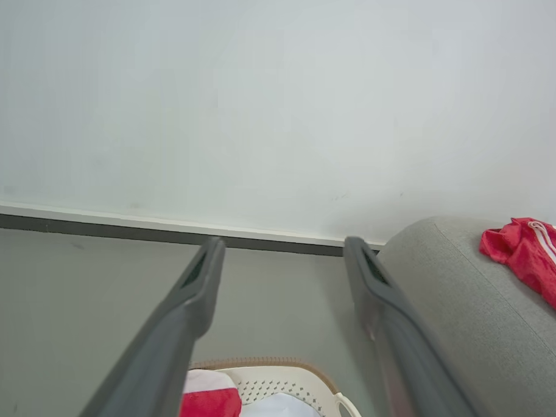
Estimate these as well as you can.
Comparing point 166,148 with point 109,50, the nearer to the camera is point 109,50.
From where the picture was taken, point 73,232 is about 674mm away.
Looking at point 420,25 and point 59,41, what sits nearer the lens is point 59,41.
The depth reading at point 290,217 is 812mm.
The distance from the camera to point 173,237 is 752mm.
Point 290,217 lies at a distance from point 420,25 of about 508mm.
